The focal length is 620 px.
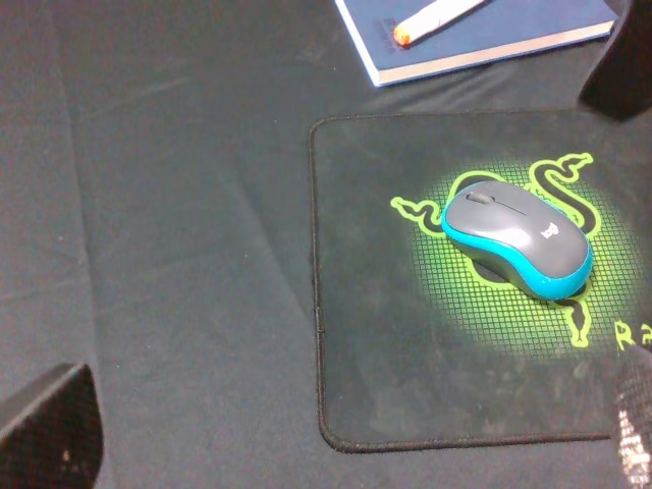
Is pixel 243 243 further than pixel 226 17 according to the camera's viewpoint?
No

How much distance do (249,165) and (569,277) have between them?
0.225m

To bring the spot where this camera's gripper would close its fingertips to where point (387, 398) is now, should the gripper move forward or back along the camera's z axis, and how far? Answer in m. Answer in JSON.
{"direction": "forward", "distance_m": 0.227}

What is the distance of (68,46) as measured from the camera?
502 millimetres

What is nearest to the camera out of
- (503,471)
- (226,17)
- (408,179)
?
(503,471)

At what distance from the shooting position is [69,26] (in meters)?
0.513

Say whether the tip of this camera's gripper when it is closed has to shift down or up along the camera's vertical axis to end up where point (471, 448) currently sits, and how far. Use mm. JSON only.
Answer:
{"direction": "down", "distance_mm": 79}

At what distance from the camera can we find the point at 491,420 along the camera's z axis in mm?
346

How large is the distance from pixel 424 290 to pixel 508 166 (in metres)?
0.122

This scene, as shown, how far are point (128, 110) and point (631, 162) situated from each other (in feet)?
1.212

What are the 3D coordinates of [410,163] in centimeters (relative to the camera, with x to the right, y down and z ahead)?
(5.6, -6.0, 44.2)

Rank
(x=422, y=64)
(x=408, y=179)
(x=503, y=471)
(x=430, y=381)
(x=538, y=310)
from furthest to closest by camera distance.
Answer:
1. (x=422, y=64)
2. (x=408, y=179)
3. (x=538, y=310)
4. (x=430, y=381)
5. (x=503, y=471)

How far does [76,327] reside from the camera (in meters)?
0.373

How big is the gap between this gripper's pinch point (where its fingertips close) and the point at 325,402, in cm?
23.2

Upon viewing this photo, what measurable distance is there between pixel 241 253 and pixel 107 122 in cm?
15.5

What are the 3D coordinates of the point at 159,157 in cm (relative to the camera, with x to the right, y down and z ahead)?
(-12.3, -6.5, 44.3)

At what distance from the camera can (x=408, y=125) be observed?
0.461 m

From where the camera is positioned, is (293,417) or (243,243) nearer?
(293,417)

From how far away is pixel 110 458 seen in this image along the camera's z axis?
9.6 cm

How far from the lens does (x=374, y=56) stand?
1.573 feet

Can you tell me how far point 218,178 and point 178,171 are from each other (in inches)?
1.14

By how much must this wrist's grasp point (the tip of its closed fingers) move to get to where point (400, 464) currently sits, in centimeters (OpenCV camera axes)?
(3.4, 8.6, 21.0)

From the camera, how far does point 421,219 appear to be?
416mm

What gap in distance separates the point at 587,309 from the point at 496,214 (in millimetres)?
82

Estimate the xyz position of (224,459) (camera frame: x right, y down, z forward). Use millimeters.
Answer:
(-58, 114, 334)

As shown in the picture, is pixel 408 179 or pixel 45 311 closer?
pixel 45 311

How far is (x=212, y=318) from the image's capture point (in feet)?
1.236
